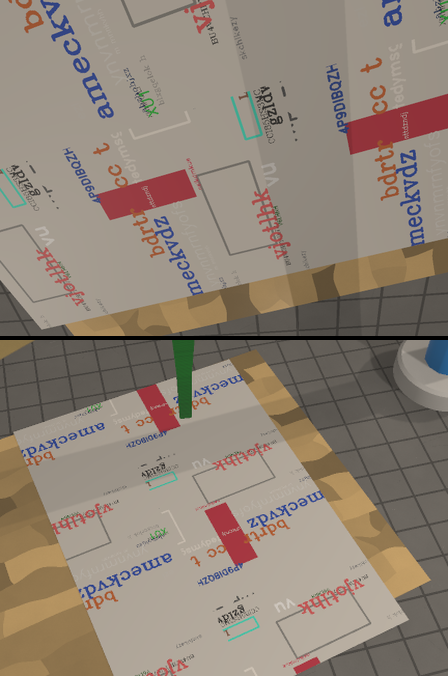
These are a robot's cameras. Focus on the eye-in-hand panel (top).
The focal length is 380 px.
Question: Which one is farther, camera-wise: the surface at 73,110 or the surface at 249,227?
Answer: the surface at 249,227

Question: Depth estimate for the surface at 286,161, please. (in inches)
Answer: approx. 8.2 in

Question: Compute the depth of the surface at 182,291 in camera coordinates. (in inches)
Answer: approx. 10.2 in

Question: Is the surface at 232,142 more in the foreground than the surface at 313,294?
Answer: yep

